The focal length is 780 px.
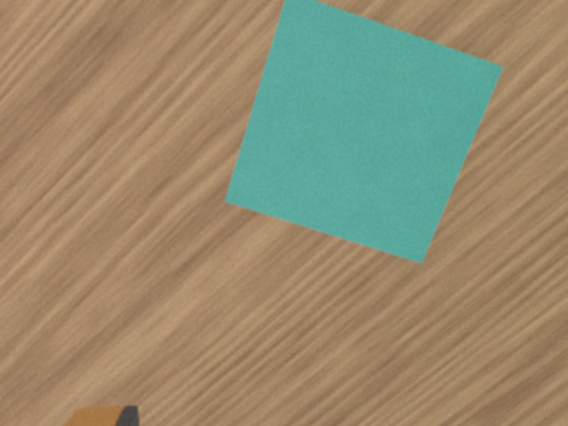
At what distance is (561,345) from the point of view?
0.412 m

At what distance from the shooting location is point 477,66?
0.363 meters

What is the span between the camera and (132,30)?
0.370 metres

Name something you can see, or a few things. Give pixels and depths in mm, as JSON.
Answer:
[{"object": "tile", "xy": [358, 128], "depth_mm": 376}]

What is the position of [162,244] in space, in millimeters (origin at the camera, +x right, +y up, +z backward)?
(-62, -16, -406)

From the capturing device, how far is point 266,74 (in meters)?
0.371

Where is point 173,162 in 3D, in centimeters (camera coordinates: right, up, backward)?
(-5.4, 2.5, -39.0)

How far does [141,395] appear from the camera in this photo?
438mm

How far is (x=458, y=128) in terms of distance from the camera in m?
0.373

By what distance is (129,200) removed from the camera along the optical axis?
39.9cm

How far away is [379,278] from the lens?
40.5 centimetres
